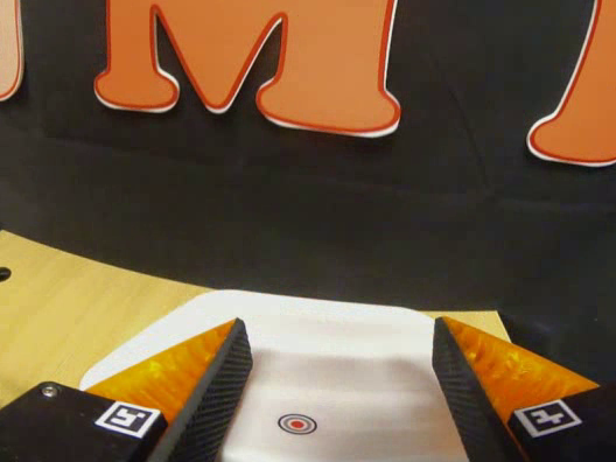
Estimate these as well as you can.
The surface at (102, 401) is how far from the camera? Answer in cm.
Maybe 8 cm.
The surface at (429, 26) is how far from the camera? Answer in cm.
Maybe 27 cm.
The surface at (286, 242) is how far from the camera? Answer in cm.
Maybe 48 cm.
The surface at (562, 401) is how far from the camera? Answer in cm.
Maybe 7 cm.
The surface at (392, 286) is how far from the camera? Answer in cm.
Maybe 53 cm.
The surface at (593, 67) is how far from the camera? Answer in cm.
Maybe 26 cm.
